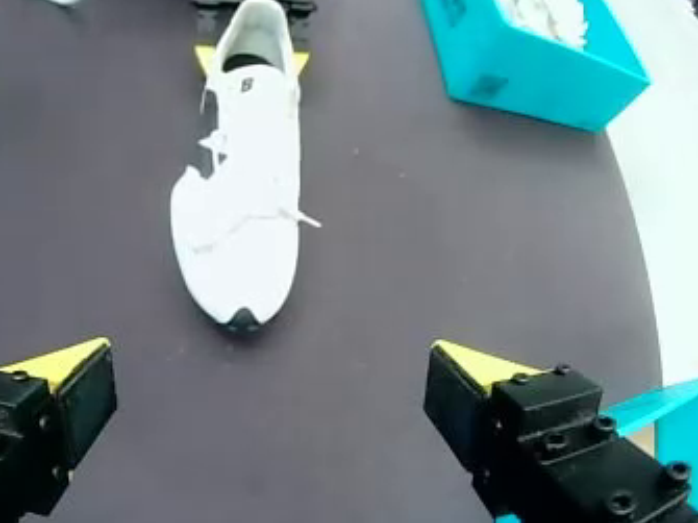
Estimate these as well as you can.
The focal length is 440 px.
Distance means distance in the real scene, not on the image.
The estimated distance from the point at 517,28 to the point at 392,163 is 21.1 cm.
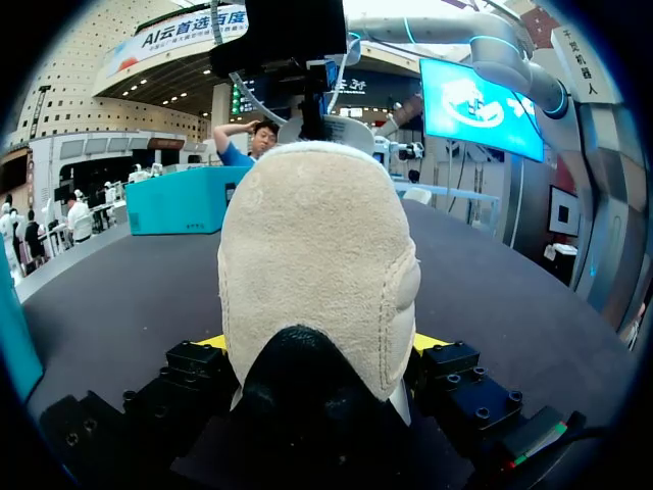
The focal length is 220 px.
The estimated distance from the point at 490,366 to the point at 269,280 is 15.9 cm.
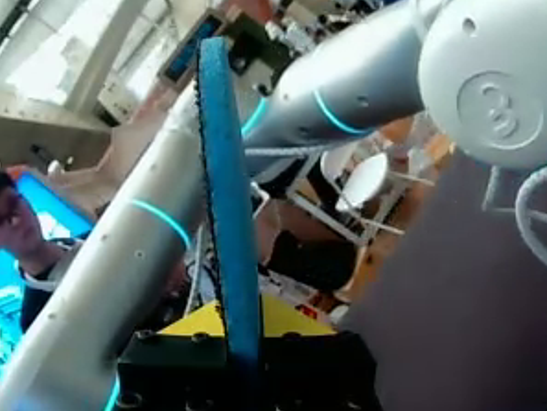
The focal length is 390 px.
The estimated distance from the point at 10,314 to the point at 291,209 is 184.1 cm.
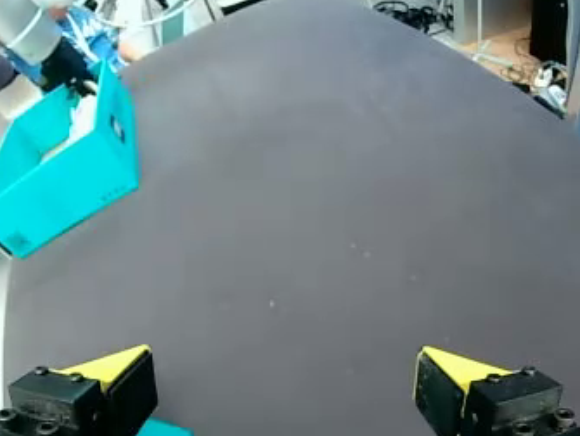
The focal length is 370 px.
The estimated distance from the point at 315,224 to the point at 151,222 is 25.5 cm.
